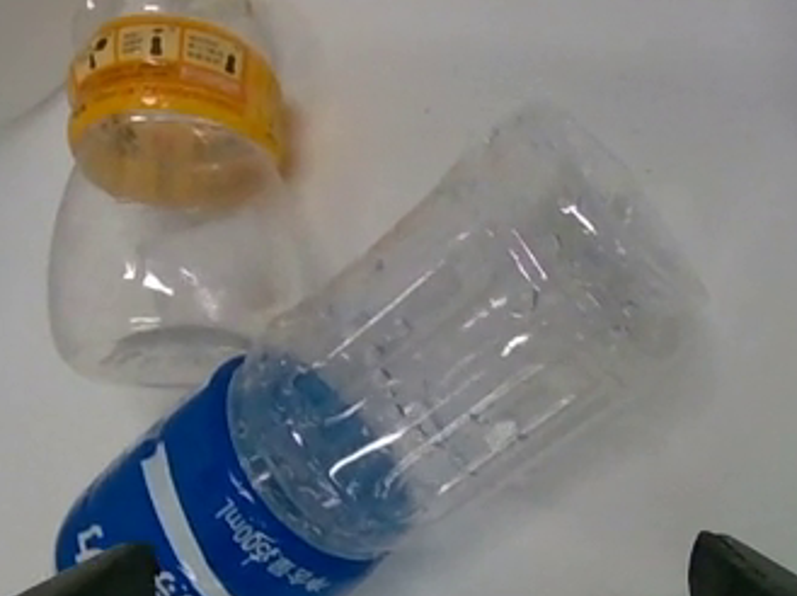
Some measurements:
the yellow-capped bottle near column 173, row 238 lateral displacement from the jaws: 7 cm to the left
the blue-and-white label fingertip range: 8 cm
